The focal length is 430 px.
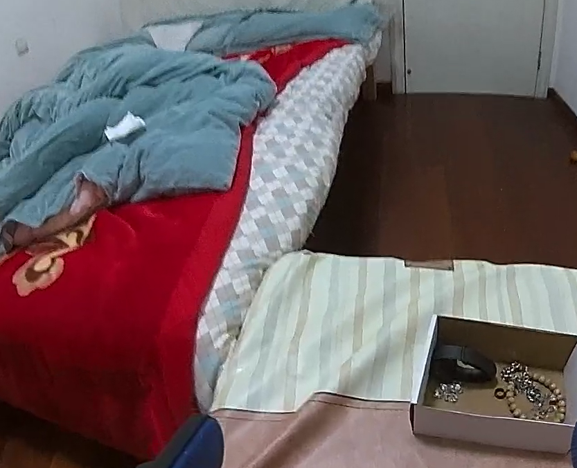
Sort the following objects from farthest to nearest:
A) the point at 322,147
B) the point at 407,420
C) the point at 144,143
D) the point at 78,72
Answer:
1. the point at 78,72
2. the point at 322,147
3. the point at 144,143
4. the point at 407,420

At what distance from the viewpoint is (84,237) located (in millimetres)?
794

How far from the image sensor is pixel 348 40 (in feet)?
5.41

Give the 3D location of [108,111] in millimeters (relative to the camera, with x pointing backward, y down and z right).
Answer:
(-1019, -327, -485)

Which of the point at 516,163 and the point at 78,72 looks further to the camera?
the point at 516,163

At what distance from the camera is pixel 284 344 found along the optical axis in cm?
53.6

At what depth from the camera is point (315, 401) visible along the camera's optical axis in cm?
43.7

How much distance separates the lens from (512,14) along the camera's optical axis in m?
1.87

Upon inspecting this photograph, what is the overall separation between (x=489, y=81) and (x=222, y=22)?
1.53 m

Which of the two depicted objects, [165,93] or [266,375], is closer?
[266,375]

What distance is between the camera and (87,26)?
217.5 centimetres

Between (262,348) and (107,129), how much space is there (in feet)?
2.29

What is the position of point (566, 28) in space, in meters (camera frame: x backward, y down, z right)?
(-1.709, -1.169, 1.358)

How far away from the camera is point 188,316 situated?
0.55 meters

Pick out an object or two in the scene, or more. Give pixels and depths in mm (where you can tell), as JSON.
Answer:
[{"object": "dark band", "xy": [465, 354]}, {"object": "open cardboard box", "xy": [500, 433], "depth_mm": 347}, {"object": "wooden bead strand", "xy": [538, 408]}]

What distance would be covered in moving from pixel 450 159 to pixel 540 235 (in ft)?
1.87

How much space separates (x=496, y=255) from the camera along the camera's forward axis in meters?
1.21

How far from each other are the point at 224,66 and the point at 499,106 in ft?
5.38
